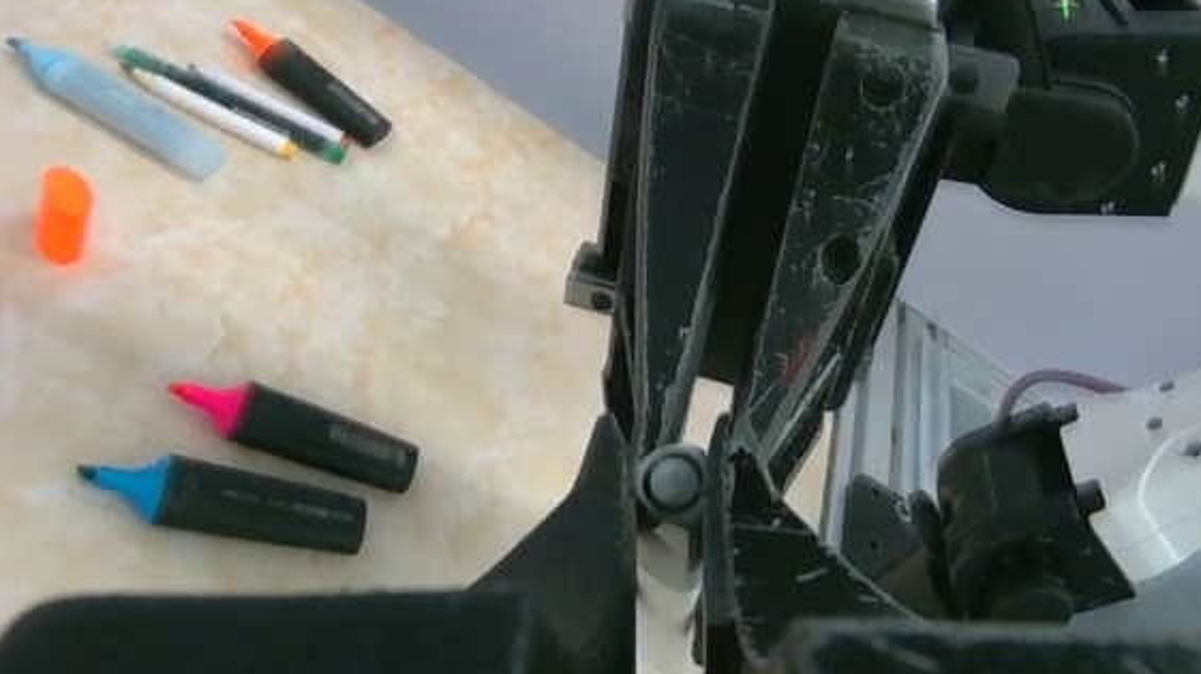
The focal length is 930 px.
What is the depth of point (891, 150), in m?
0.17
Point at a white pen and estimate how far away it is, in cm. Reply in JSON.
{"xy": [253, 131], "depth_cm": 46.6}
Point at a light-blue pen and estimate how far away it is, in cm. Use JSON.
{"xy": [101, 95], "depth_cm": 42.1}
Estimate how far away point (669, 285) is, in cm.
17.6
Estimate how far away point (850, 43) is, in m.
0.17
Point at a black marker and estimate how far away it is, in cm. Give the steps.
Location: (277, 424)
Opposite edges: (170, 387), (414, 468)
Size in pixels = √((414 - 170)² + (468 - 387)²) = 257 px
Physical size ≈ 9.8 cm
Distance from the camera = focal length · physical size / size in pixels = 930 · 9.8 / 257 = 35.5 cm
